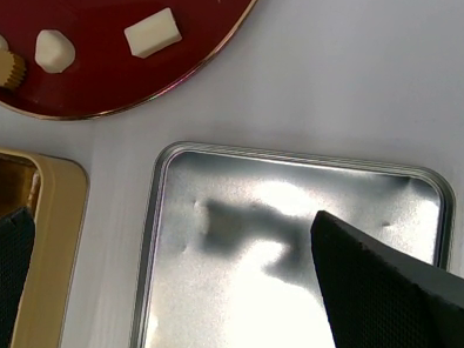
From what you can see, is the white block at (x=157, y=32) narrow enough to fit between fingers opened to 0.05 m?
Yes
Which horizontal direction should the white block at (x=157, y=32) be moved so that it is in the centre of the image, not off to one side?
Right
